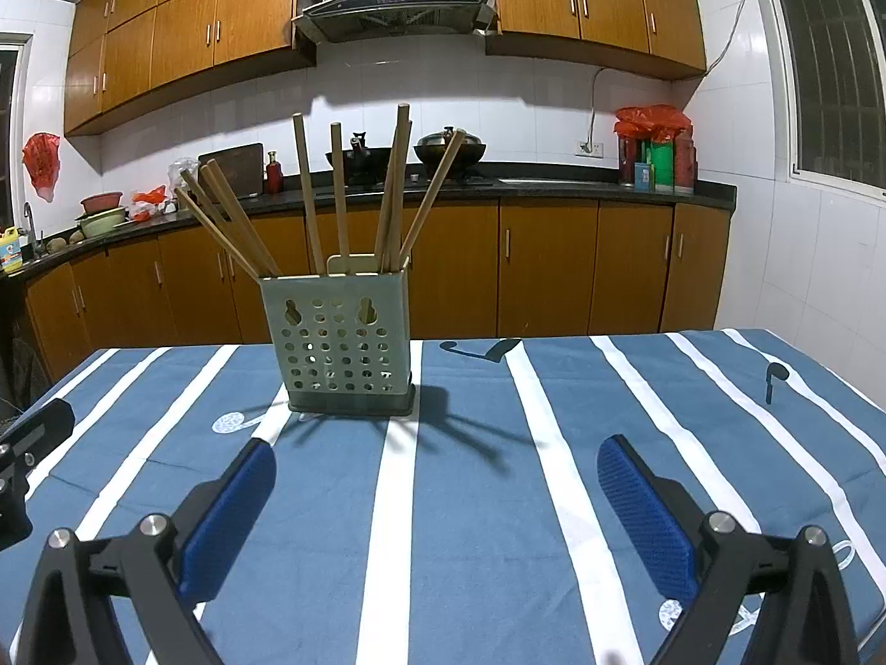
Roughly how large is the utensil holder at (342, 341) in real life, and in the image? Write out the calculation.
Real size ≈ 15.7 cm
Edges: (331, 257), (342, 414)
Size in pixels = √((342 − 331)² + (414 − 257)²) = 157 px
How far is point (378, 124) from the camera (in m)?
1.799
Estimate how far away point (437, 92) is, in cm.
174.1
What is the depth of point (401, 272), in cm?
31.8
